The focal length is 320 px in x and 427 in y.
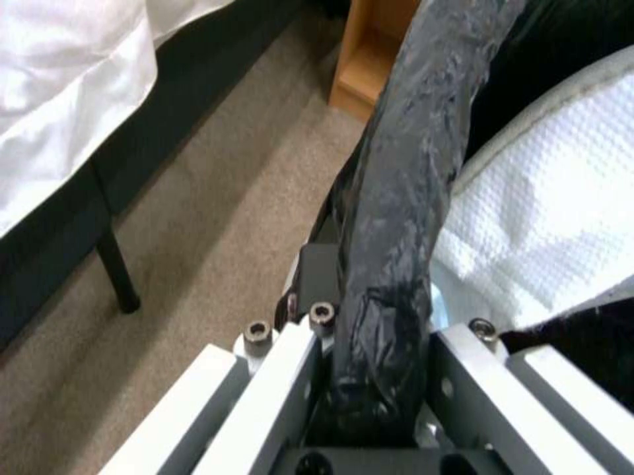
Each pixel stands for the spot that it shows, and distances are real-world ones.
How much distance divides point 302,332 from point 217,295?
0.513 m

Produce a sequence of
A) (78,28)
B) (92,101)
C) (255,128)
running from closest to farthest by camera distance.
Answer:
(78,28), (92,101), (255,128)

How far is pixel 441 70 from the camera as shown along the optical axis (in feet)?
0.283

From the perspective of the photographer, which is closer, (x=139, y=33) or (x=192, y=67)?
(x=139, y=33)

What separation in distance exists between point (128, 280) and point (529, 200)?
0.512m

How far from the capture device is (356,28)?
0.809 m

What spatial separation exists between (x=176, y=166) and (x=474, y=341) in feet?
2.263

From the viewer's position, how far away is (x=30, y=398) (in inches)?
17.29

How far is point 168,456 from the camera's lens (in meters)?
0.059

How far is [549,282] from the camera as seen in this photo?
0.167 m

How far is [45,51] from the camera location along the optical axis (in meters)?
0.170

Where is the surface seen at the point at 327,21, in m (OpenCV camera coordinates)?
(0.035, -0.545, 1.089)

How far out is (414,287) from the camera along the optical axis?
74 millimetres

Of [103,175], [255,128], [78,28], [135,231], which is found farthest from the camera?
[255,128]

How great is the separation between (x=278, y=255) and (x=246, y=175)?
0.165m

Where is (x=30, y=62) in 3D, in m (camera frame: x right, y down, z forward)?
(-0.148, -0.068, 0.166)

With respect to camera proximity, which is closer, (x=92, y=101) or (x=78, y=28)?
(x=78, y=28)

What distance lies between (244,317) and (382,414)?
512 mm

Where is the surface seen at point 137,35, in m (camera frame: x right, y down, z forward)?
(-0.123, -0.103, 0.220)

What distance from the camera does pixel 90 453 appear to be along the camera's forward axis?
427 mm

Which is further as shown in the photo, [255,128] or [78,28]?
[255,128]

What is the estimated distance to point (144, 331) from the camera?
0.512 m

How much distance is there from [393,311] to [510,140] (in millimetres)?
137
